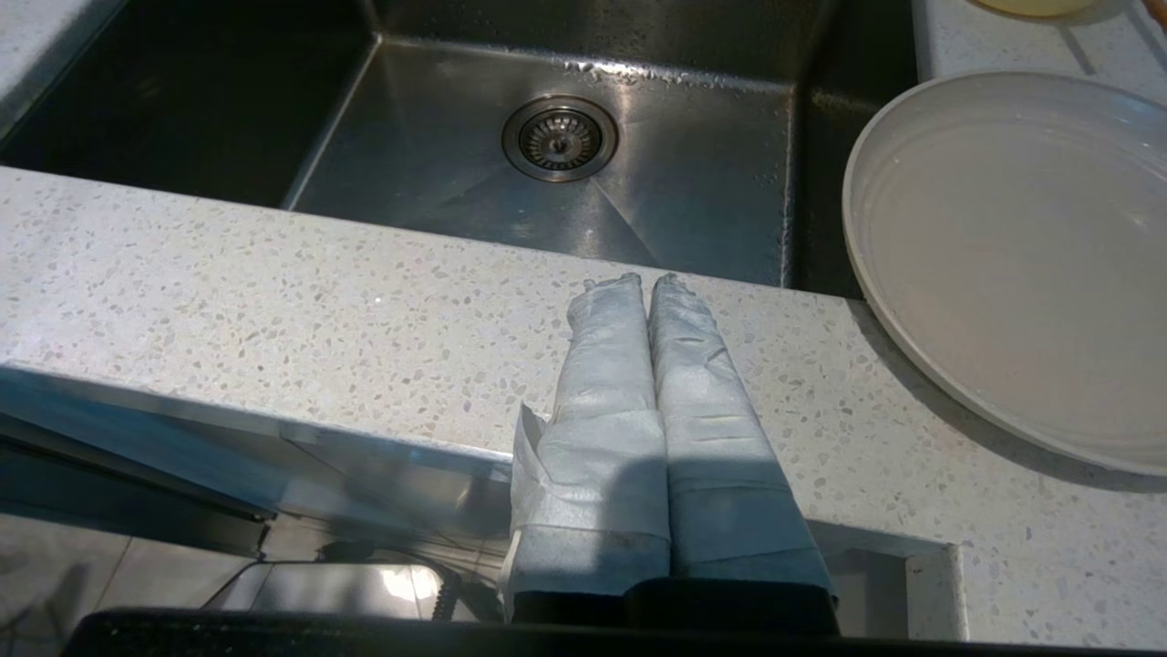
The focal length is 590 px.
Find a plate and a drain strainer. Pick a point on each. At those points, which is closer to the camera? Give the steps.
Plate: pixel (1006, 179), depth: about 26.7 cm
Drain strainer: pixel (561, 130), depth: about 58.6 cm
Depths: 26.7 < 58.6
Answer: plate
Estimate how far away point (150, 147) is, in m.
0.420
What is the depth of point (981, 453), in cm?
22.3
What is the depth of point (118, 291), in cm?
27.0
